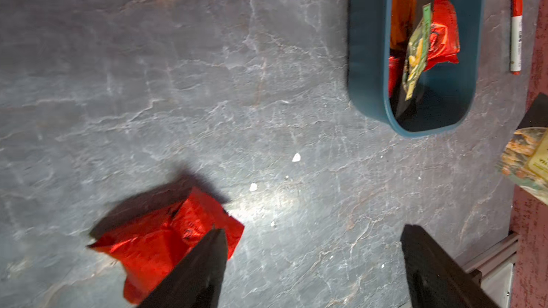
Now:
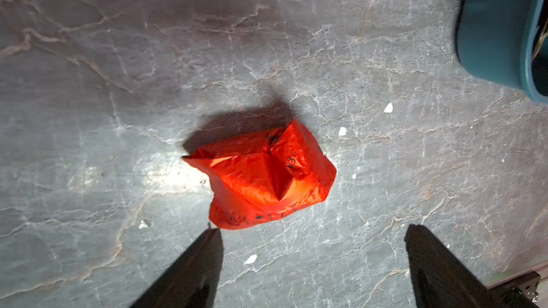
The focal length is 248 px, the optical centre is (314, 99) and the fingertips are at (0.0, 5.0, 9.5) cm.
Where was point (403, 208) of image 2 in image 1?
[329, 242]
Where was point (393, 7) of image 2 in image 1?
[284, 75]
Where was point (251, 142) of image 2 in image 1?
[152, 221]
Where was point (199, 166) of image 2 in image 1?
[103, 252]
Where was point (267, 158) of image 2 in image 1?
[166, 234]
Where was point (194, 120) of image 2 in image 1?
[98, 209]
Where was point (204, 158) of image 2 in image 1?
[105, 245]
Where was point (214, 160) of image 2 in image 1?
[115, 245]
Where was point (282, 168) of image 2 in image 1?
[179, 240]
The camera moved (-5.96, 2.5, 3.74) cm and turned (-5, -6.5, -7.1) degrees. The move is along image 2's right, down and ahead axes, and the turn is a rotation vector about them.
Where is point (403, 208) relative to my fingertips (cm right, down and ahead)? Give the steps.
Match in image 1: (329, 242)
Lens distortion: small
With the camera's turn undone = (329, 242) rotated by (5, 6.5, 7.1) degrees = (340, 218)
Disparity in x = 340 - 403 = -63 px
Pixels from centre = 340 - 314 = 26 px
Depth = (focal length · move right - pixels from centre · move ahead) / disparity = (248 · (-5.96) - 26 · 3.74) / (-63) = (-1478.08 - 97.24) / (-63) = -1575.32 / (-63) = 25.0 cm
Right of the camera ≈ 9.0 cm
Down from the camera ≈ 10.4 cm
From the fingertips = (right, down, depth) - fingertips = (9.0, 10.4, 25.0) - (0.0, 5.0, 9.5) = (9.0, 5.4, 15.5) cm
Would closing now pinch that exact spot? no
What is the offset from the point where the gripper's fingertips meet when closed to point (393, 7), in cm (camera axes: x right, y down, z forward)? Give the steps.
Match in image 1: (284, 75)
Lens distortion: small
With the camera's turn undone = (284, 75) rotated by (5, 6.5, 7.1) degrees = (317, 51)
Disparity in x = 317 - 393 = -76 px
Pixels from centre = 317 - 314 = 3 px
Depth = (focal length · move right - pixels from centre · move ahead) / disparity = (248 · (-5.96) - 3 · 3.74) / (-76) = (-1478.08 - 11.22) / (-76) = -1489.3 / (-76) = 19.6 cm
Right of the camera ≈ 6.3 cm
Down from the camera ≈ -6.8 cm
From the fingertips = (right, down, depth) - fingertips = (6.3, -6.8, 19.6) - (0.0, 5.0, 9.5) = (6.3, -11.8, 10.1) cm
Would closing now pinch that exact spot? no
